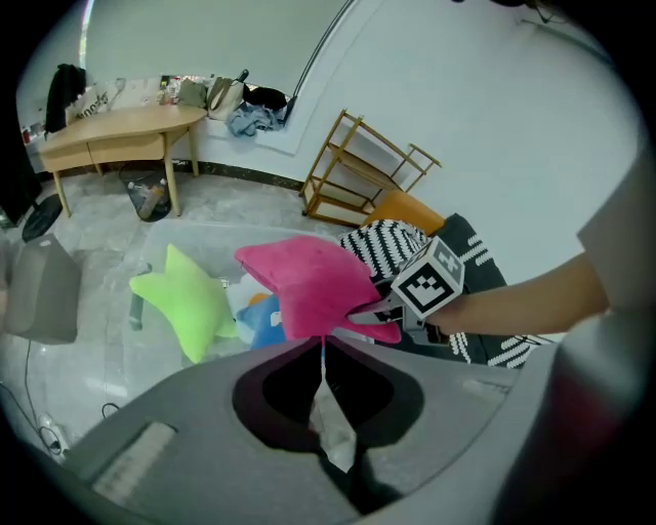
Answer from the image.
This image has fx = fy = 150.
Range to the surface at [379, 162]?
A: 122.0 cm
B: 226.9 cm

A

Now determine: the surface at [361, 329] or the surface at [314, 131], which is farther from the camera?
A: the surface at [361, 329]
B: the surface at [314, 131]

B

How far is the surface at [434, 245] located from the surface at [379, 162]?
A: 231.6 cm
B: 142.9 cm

B

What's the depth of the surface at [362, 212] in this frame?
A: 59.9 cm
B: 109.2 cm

B

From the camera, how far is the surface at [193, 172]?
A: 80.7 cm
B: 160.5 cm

A

